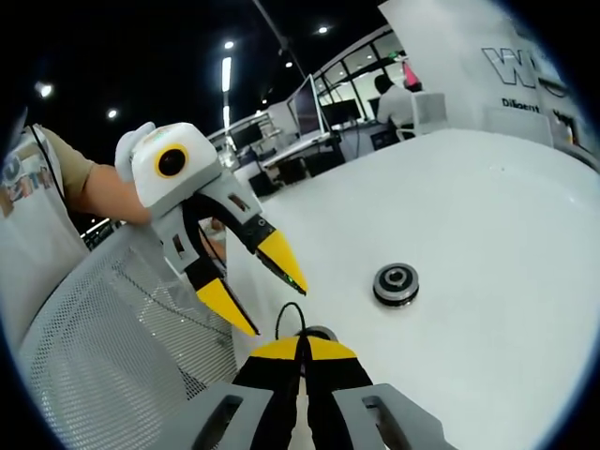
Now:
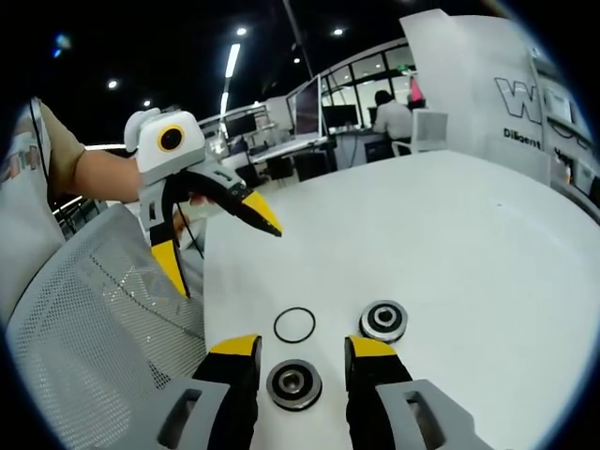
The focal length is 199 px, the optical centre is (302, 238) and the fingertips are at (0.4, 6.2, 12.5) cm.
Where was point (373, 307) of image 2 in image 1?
[384, 271]
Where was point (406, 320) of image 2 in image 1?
[417, 278]
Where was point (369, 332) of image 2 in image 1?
[382, 293]
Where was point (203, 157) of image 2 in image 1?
[218, 173]
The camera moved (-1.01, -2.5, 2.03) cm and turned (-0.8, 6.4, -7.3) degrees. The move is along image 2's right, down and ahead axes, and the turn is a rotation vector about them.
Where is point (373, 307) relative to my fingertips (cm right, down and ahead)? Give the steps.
Match in image 1: (384, 271)
Lens distortion: too large to triangulate
Depth by eye ~ 16.2 cm
Right of the camera ~ 6.4 cm
Down from the camera ~ 6.2 cm
From the fingertips = (right, down, depth) - fingertips = (6.4, 6.2, 16.2) - (0.4, 6.2, 12.5) = (6.0, 0.0, 3.7) cm
Between the fingers? no
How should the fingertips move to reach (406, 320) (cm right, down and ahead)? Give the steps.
Match in image 1: (417, 278)
Lens distortion: too large to triangulate
Depth by eye ~ 14.3 cm
Right of the camera ~ 8.9 cm
Down from the camera ~ 6.9 cm
From the fingertips = (right, down, depth) - fingertips = (8.9, 6.9, 14.3) - (0.4, 6.2, 12.5) = (8.5, 0.7, 1.8) cm
Between the fingers? no
